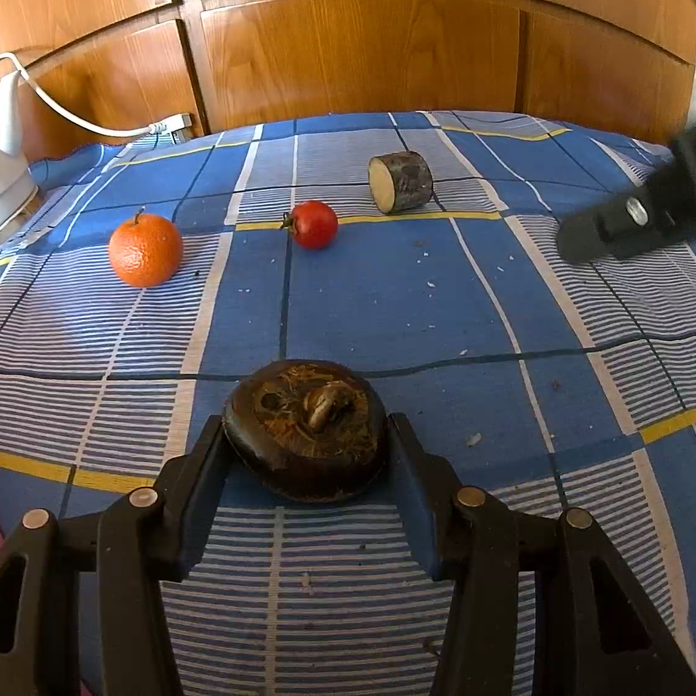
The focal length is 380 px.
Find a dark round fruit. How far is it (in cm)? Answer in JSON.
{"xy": [306, 436], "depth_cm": 9.7}
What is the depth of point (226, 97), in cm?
36.9
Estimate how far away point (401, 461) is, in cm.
9.2
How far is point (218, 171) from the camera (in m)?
0.284
